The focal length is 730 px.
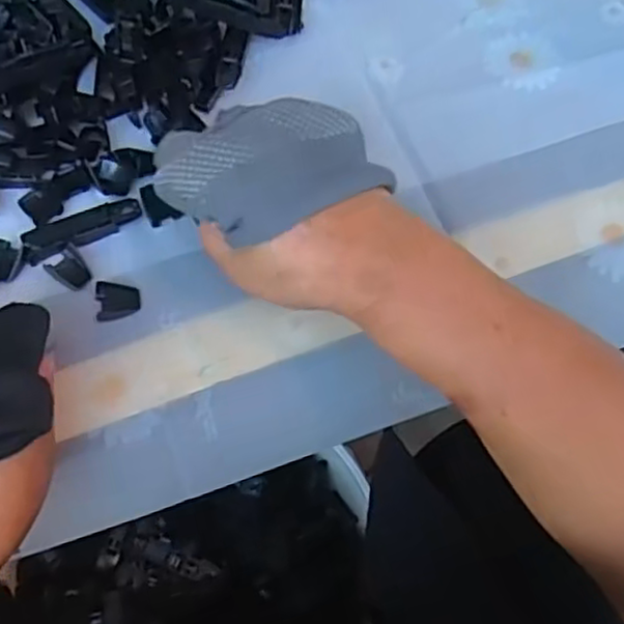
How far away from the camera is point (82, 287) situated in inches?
15.04

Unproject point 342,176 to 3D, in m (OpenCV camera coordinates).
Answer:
(0.014, -0.063, 0.343)

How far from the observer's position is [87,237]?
1.282ft

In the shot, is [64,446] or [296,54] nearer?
[64,446]

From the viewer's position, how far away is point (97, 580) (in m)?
0.511

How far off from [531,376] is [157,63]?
0.887 feet

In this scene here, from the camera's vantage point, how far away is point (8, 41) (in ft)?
1.383

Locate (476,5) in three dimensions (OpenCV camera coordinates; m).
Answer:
(0.106, -0.199, 0.485)

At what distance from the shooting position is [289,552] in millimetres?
556

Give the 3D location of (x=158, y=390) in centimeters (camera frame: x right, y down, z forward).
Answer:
(-7.8, 4.0, 36.3)

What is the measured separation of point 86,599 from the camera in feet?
1.648

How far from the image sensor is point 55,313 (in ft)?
1.221

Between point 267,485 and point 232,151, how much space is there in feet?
1.053

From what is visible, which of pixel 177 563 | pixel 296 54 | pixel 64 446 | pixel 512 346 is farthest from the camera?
pixel 177 563

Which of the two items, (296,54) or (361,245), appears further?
(296,54)

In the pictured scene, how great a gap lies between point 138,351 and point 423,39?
0.269m

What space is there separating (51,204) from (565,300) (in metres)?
0.292

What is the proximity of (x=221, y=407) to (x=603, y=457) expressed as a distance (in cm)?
18.0

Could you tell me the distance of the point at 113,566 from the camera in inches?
20.46

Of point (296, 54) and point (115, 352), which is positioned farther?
point (296, 54)

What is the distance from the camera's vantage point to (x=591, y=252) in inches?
16.23

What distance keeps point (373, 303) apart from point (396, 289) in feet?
0.038

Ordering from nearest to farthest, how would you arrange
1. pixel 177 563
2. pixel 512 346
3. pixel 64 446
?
1. pixel 512 346
2. pixel 64 446
3. pixel 177 563
